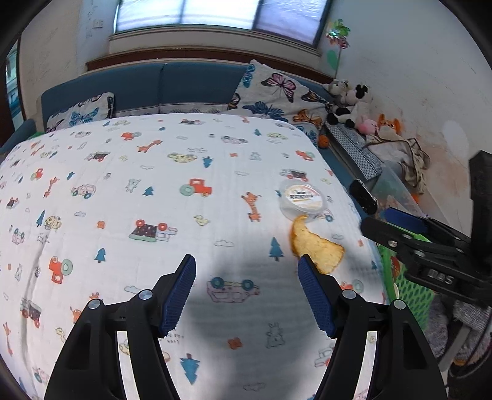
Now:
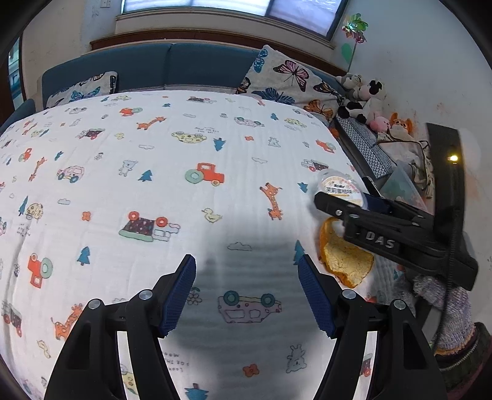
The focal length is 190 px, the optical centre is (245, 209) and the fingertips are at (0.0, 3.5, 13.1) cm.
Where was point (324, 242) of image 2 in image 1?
[294, 237]
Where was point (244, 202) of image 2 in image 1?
[228, 208]
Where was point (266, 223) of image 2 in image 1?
[246, 225]
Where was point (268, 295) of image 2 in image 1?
[248, 280]
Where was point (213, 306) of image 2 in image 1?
[202, 289]
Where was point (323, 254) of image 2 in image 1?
[294, 247]
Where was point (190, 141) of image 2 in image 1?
[183, 161]
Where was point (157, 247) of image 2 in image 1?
[159, 246]
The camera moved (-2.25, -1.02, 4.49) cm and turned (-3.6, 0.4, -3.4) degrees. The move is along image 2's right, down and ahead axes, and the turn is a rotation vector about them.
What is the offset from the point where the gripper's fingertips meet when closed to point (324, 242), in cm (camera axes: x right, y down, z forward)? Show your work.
Match in image 1: (294, 237)
Lens distortion: too large to triangulate
Depth ≈ 17.2 cm
Right of the camera ≈ 7.7 cm
Down from the camera ≈ 3.2 cm
Offset = (right, down, depth) − fingertips = (7.7, 3.2, 17.2) − (0.0, 3.5, 13.1) = (7.7, -0.3, 4.1) cm
Between the fingers? no
